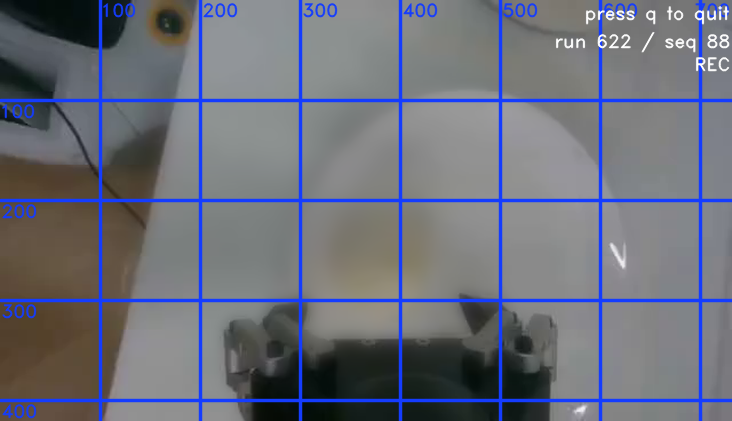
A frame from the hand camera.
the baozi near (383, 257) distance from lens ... 29.9 cm
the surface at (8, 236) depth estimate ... 76.3 cm
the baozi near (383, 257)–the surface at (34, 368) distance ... 90.7 cm
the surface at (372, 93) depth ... 30.8 cm
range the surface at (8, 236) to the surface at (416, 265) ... 90.6 cm
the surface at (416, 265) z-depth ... 30.9 cm
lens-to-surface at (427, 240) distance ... 31.3 cm
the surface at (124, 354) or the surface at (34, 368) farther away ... The surface at (34, 368)
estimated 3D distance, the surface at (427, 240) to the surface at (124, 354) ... 23.5 cm
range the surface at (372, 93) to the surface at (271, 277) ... 16.8 cm
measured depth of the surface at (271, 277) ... 28.0 cm
